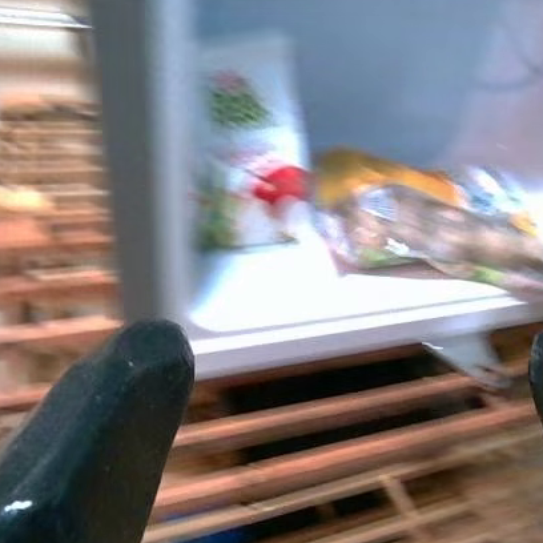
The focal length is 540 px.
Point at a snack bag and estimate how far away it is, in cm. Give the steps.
Location: (252, 132)
Endpoints: (252, 245), (254, 37)
Size in pixels = sqrt((254 - 252)^2 + (245 - 37)^2) = 208 px
Physical size: about 11.8 cm
Distance from the camera = focal length * physical size / size in pixels = 540 * 11.8 / 208 = 30.6 cm
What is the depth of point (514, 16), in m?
0.444
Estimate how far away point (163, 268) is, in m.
0.242
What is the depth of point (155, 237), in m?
0.231
